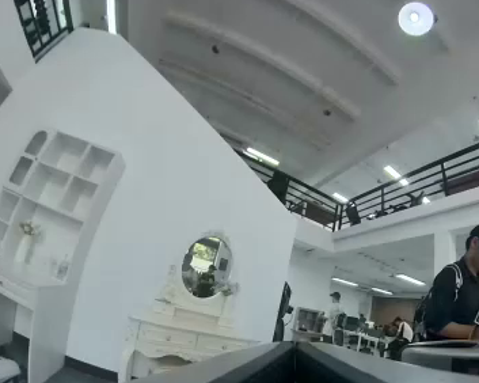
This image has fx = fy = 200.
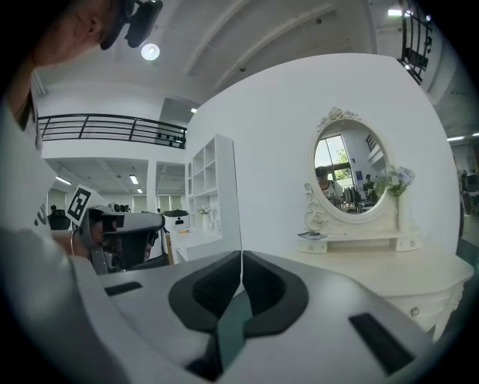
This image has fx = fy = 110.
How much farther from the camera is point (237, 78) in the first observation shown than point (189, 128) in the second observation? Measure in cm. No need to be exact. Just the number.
271
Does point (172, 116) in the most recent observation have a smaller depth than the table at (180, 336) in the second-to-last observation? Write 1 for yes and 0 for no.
0
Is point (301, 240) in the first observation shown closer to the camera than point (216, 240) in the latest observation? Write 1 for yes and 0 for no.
0
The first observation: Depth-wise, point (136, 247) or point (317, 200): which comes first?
point (136, 247)
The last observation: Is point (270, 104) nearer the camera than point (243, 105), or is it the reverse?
point (270, 104)
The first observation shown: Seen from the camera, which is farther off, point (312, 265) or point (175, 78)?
point (175, 78)
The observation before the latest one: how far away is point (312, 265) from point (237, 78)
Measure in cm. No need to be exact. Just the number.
541
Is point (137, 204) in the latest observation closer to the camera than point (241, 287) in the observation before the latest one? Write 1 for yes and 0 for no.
0
